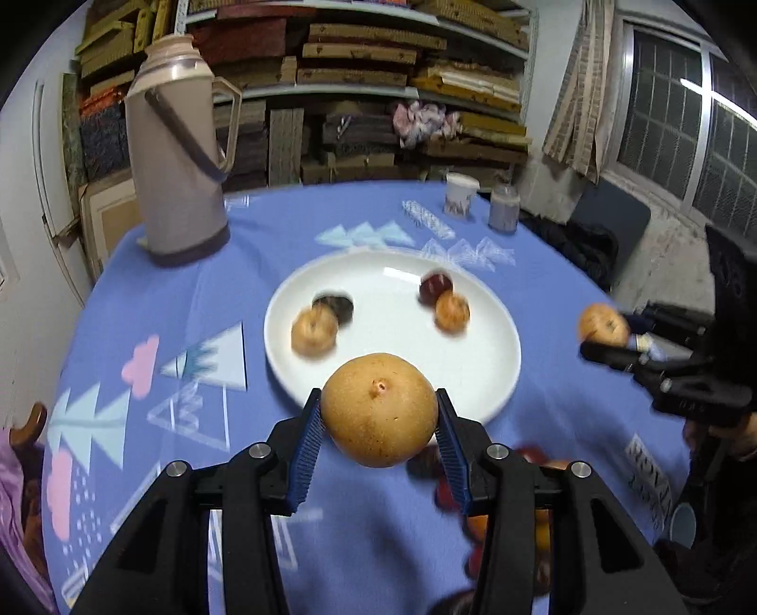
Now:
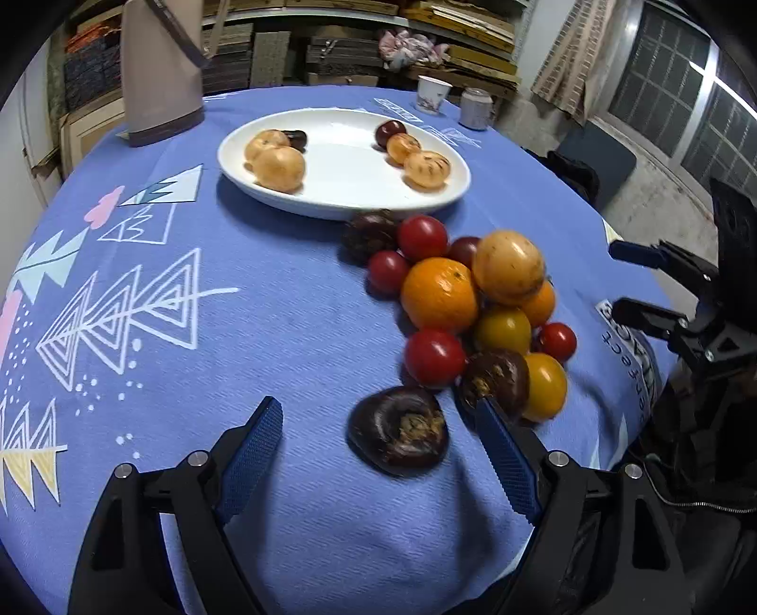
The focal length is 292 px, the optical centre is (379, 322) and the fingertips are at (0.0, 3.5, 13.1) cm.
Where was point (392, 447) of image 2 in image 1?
out of view
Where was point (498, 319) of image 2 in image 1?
[541, 529]
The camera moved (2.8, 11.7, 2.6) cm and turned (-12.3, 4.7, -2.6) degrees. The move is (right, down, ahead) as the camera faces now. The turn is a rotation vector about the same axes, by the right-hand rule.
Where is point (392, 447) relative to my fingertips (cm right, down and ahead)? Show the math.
In image 1: out of view, so can't triangulate
Depth ≈ 11.5 cm
Right of the camera ≈ 0.6 cm
Down from the camera ≈ 5.3 cm
From the fingertips = (right, down, depth) - fingertips = (0.6, 5.3, 11.5) - (0.0, 3.5, 13.1) = (0.6, 1.8, -1.6) cm
Between the fingers? maybe
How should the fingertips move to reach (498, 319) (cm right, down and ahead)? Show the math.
In image 1: (541, 529)
Lens distortion: too large to triangulate
Depth ≈ 15.3 cm
Right of the camera ≈ 6.6 cm
Down from the camera ≈ -0.2 cm
From the fingertips = (right, down, depth) - fingertips = (6.6, -0.2, 15.3) - (0.0, 3.5, 13.1) = (6.6, -3.7, 2.2) cm
Between the fingers? no
